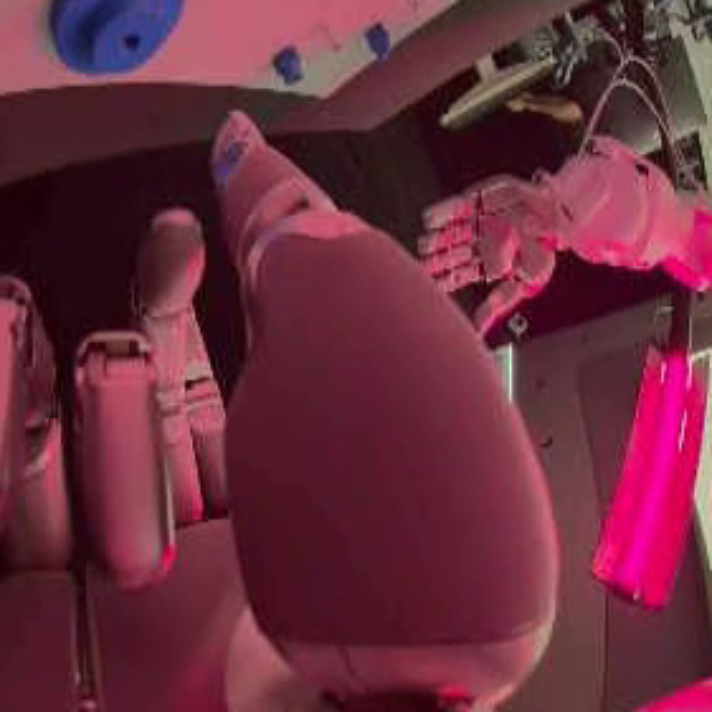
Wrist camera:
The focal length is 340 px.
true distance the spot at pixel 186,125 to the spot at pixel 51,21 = 8 inches
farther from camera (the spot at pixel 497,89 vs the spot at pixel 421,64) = the spot at pixel 497,89
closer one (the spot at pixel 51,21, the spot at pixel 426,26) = the spot at pixel 51,21
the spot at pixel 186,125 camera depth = 10 inches
